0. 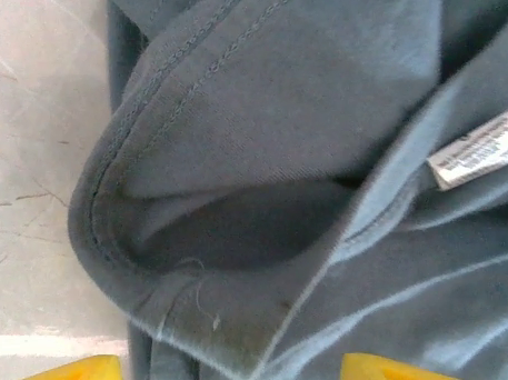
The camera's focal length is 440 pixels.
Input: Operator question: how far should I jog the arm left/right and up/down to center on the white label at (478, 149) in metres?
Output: Right: 0.072m and up: 0.034m.
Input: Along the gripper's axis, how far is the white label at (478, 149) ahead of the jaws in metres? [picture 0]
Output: 0.052m.
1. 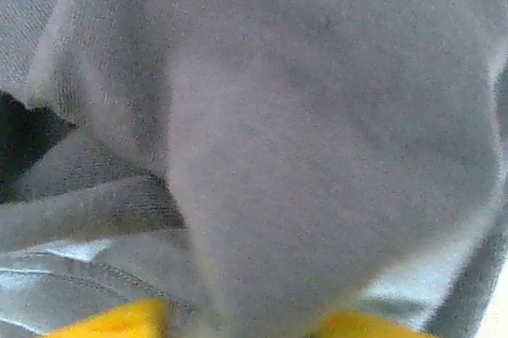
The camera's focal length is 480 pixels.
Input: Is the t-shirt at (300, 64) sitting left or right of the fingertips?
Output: Right.
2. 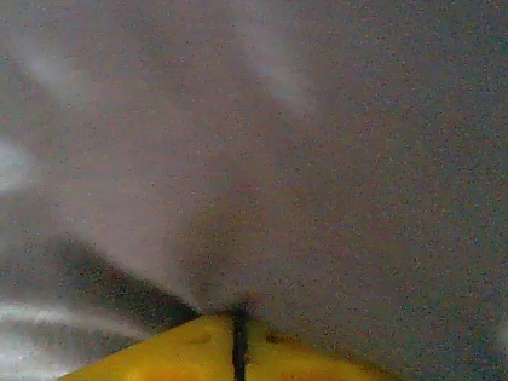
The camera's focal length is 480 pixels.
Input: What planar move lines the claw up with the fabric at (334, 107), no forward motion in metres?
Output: Right: 0.012m and up: 0.051m.
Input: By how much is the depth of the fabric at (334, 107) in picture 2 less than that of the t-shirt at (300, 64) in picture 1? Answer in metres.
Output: 0.034m.
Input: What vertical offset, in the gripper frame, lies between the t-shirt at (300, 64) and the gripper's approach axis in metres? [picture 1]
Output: Up: 0.044m.
